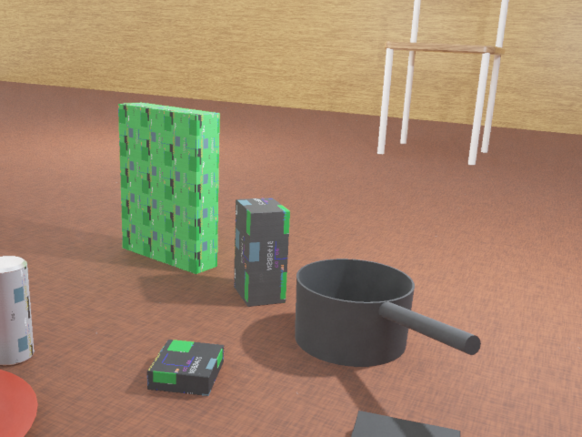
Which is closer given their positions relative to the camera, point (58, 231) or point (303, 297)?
point (303, 297)

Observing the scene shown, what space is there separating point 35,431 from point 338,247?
2.541 feet

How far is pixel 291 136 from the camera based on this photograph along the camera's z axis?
2922 millimetres

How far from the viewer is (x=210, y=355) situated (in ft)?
2.50

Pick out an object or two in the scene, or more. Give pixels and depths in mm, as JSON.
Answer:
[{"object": "pot", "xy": [363, 322], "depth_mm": 783}, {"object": "box", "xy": [170, 184], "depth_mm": 1092}]

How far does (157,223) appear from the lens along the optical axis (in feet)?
3.72

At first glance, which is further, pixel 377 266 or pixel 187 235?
pixel 187 235

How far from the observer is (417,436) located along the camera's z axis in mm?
626

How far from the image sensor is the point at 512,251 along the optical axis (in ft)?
4.33

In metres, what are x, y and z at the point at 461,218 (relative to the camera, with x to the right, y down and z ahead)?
(0.452, 0.001, 1.569)

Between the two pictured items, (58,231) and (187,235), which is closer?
(187,235)

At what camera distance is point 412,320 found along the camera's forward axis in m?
0.71

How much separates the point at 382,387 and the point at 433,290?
1.183ft

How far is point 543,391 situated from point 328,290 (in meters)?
0.34

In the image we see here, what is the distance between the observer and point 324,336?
0.80 meters

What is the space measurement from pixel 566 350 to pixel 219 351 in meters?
0.52

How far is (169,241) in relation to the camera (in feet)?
3.69

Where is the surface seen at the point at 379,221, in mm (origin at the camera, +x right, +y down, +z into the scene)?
(225, 8, 1505)
